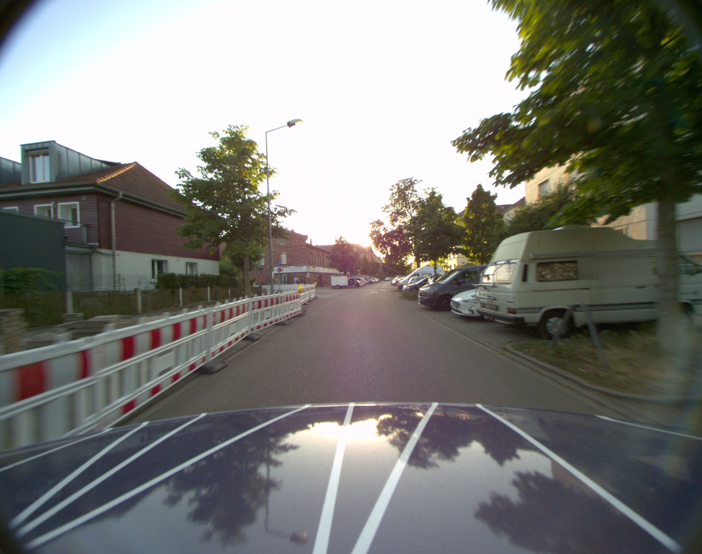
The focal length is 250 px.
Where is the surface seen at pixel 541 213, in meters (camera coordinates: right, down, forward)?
(11.18, -3.90, 14.54)

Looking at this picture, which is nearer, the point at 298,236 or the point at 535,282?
the point at 535,282

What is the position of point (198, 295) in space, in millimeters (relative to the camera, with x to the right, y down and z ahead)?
(-9612, 995, 15397)

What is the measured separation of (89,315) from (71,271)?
3.70 m

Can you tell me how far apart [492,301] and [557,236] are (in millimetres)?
2006

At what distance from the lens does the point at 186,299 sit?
1432cm

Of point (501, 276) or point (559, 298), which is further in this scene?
point (501, 276)

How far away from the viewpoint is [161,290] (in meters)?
12.6

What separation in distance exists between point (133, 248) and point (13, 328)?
10.9 meters

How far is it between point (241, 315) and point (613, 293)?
832cm

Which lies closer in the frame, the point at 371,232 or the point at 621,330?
the point at 621,330

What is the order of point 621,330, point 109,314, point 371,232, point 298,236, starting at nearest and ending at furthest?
point 621,330 < point 109,314 < point 371,232 < point 298,236

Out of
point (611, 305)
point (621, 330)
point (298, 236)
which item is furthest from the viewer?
point (298, 236)

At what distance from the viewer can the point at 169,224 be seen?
50.5 feet

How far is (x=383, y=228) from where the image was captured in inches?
1121

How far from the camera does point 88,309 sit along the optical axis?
9030mm

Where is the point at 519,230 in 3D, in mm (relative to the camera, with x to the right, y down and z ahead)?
(10092, -2990, 14886)

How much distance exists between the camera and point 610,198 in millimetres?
4587

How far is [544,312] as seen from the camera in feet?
17.2

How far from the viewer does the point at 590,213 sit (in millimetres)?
5072

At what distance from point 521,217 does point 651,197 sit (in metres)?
11.8

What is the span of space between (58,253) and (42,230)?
1.02m

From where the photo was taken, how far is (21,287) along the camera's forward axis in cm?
738
